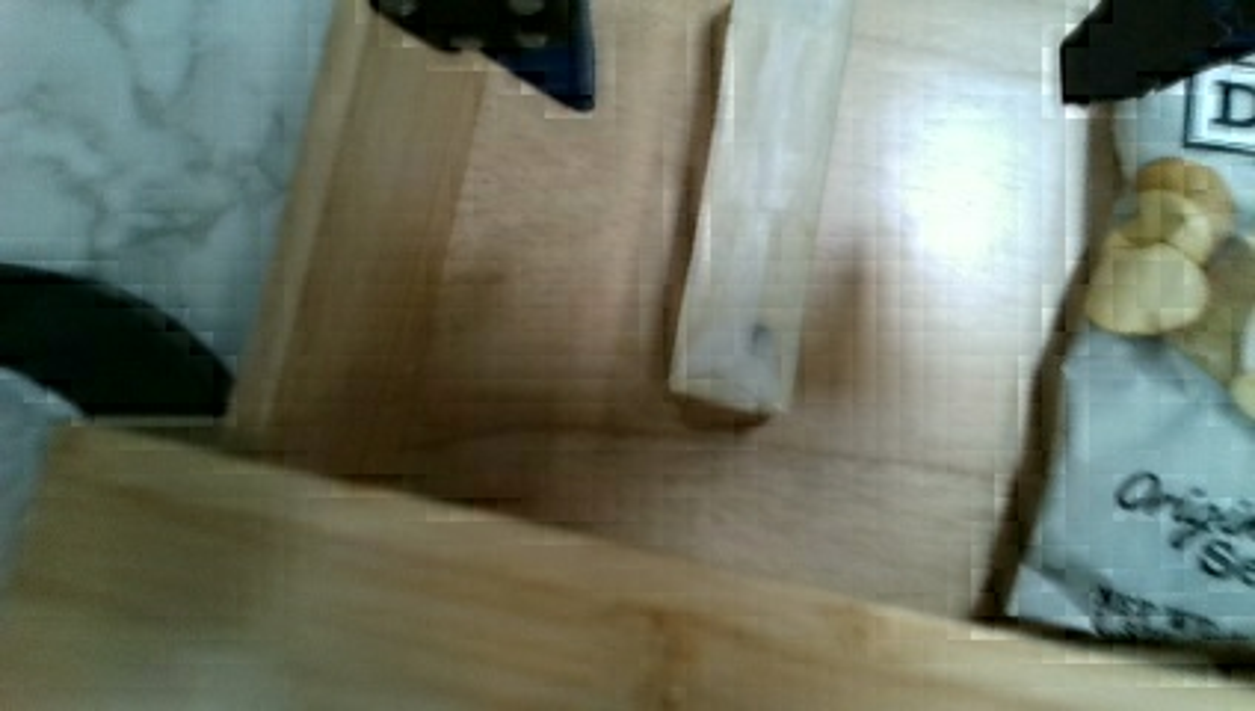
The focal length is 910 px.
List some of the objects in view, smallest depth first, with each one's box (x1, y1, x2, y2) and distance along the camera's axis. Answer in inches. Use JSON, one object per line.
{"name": "wooden block", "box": [0, 427, 1255, 711], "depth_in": 6.3}
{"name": "snack bag", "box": [1009, 62, 1255, 643], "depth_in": 8.6}
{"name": "wooden block", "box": [672, 0, 852, 415], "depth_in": 8.9}
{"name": "wooden tray", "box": [237, 0, 1113, 616], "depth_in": 10.4}
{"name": "black round pan", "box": [0, 264, 231, 418], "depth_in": 11.0}

